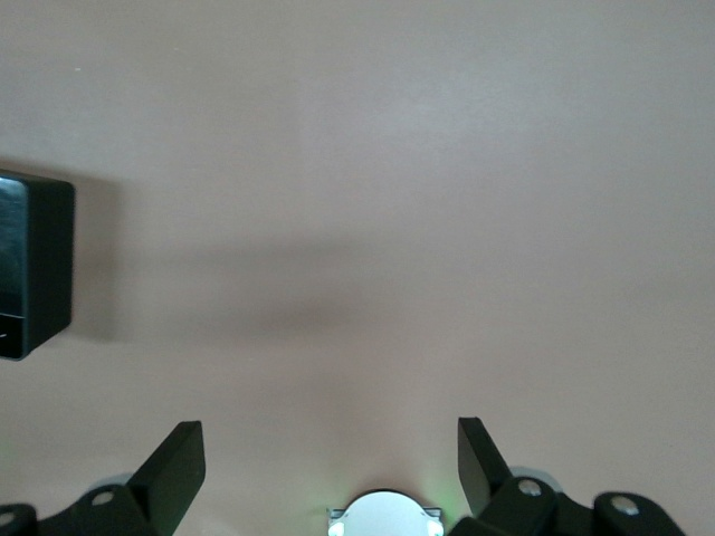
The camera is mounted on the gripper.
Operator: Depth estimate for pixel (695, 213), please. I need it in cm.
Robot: Roughly 59.3 cm
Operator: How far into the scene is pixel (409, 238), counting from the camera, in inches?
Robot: Roughly 24.4 in
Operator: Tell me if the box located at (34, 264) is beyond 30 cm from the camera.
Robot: Yes
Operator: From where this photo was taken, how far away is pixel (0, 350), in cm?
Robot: Roughly 55.1 cm
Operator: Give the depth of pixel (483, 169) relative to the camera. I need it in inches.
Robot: Roughly 23.4 in
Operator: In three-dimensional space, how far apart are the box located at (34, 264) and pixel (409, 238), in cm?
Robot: Roughly 49.1 cm
